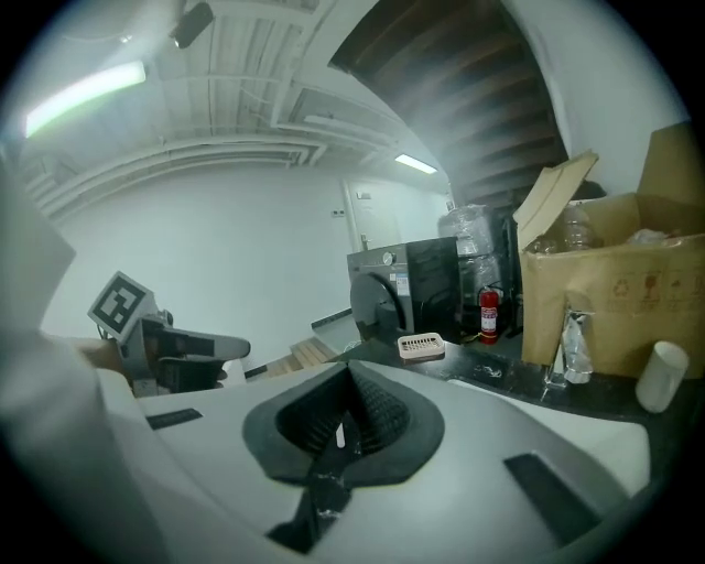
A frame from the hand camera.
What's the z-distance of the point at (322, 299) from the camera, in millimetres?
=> 2164 millimetres
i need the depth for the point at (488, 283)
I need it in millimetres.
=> 1102 millimetres
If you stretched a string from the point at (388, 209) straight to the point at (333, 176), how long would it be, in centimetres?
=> 115 centimetres
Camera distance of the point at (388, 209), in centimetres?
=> 286 centimetres
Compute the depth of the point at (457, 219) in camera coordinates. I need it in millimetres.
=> 1231 millimetres
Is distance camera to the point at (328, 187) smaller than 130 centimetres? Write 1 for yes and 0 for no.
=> 0
